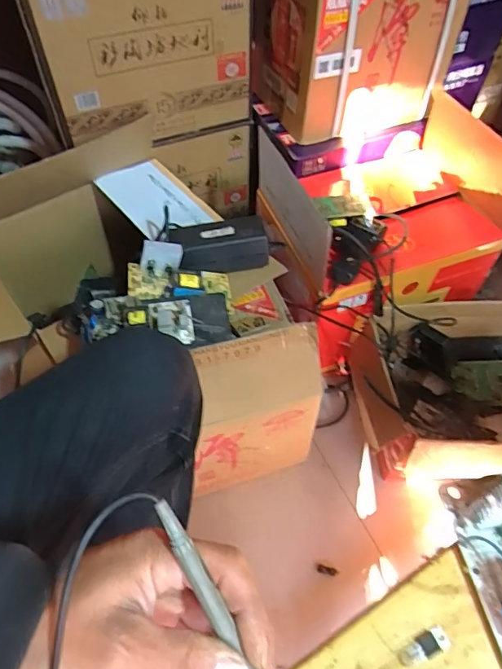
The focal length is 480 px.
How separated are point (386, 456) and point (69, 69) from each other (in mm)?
867

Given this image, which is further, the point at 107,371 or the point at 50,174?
the point at 50,174

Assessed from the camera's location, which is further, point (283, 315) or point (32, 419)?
point (283, 315)

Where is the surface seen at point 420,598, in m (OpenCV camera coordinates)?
(0.101, 0.156, 0.298)

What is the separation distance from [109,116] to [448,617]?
899mm

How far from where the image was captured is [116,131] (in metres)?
0.850

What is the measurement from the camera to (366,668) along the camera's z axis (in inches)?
11.01

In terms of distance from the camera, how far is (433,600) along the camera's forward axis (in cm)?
29.8

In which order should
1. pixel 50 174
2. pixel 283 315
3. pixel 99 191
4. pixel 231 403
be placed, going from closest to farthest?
pixel 231 403 → pixel 283 315 → pixel 50 174 → pixel 99 191

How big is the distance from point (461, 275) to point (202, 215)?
50.2 centimetres

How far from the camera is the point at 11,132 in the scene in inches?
42.81

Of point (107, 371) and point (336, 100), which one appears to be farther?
point (336, 100)

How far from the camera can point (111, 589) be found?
243 mm

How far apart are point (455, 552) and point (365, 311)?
0.583 meters

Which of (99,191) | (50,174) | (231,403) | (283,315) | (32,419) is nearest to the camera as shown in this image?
(32,419)

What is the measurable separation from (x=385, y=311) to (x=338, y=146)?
13.87 inches

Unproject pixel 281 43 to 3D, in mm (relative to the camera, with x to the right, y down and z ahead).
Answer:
(56, -536, 851)

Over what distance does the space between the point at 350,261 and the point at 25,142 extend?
82.3cm

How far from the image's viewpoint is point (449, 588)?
30.2 cm

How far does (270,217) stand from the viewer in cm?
89.8

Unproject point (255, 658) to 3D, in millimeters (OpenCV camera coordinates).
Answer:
(2, 160, 250)

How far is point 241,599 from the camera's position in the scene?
255mm

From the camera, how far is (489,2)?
102.2 cm
